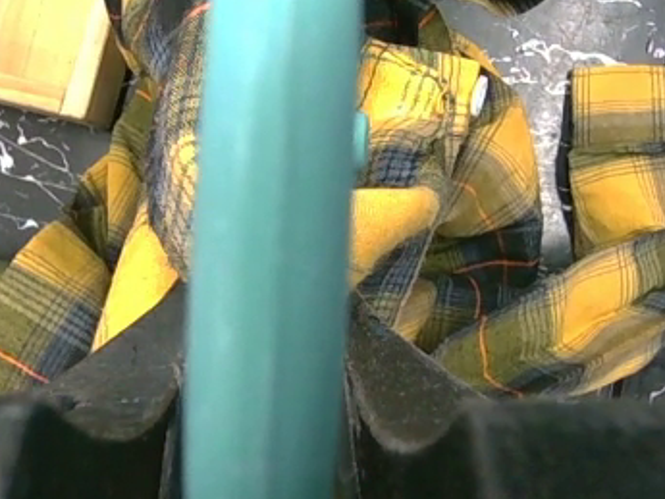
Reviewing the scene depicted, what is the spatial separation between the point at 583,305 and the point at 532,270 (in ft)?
0.181

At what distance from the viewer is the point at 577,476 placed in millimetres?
45

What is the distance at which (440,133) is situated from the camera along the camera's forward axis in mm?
170

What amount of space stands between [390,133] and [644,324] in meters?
0.291

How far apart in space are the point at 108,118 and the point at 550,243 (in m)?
0.296

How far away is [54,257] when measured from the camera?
342 millimetres

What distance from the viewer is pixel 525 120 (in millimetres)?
453

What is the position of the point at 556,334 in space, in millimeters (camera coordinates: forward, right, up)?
(401, 114, -43)

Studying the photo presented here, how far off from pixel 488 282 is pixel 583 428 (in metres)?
0.411

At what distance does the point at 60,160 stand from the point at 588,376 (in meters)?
0.351

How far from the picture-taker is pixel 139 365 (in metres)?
0.091

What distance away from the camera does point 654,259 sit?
0.414 m

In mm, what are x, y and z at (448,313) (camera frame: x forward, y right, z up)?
(409, 60, -33)

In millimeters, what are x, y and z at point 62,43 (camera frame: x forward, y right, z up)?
(492, -183, 140)

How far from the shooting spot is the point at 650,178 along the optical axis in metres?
0.451

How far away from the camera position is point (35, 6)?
492mm

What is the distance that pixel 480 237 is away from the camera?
1.487ft
